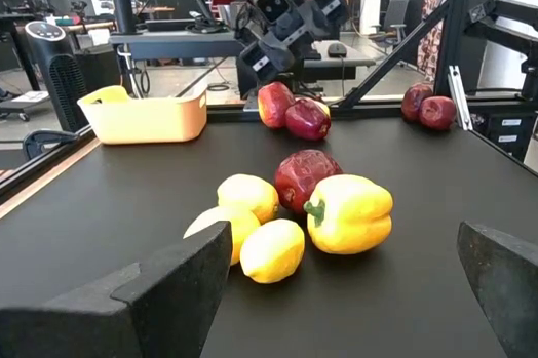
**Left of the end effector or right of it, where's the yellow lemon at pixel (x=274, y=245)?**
Looks like left.

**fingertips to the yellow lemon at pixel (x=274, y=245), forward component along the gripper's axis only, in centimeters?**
Around 15.4 cm to go.

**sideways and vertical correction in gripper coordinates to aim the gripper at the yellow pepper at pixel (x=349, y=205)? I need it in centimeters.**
The sideways and vertical offset from the gripper's axis to the yellow pepper at pixel (x=349, y=205) is 1.9 cm to the right and 7.2 cm down.

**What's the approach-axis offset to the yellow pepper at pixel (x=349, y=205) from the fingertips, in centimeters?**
17.9 cm from the fingertips.

